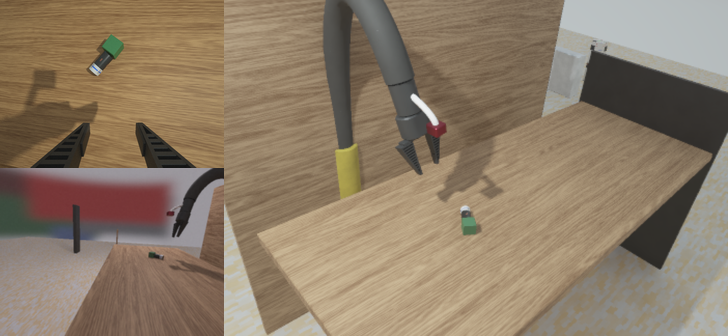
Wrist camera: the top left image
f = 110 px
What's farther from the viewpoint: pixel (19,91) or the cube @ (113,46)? pixel (19,91)
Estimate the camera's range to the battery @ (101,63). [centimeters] 23.4 centimeters
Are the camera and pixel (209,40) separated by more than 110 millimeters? yes
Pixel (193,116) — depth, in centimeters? 22.6 centimeters
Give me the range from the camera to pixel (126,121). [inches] 9.7 inches
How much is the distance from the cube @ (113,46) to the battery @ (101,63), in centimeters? 4.2 centimeters
